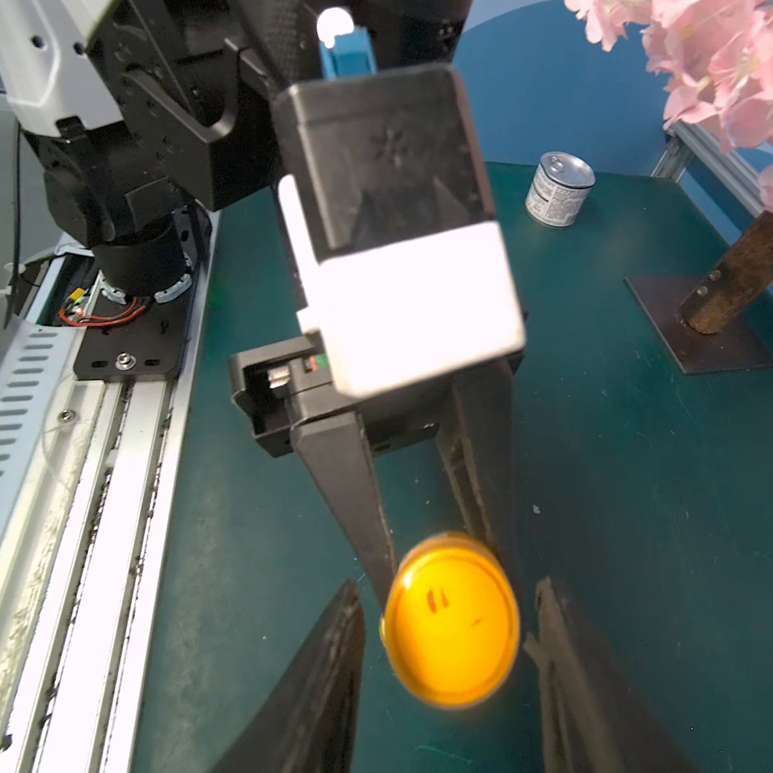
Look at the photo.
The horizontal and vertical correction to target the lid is 0.0 inches to the right and 0.3 inches down.
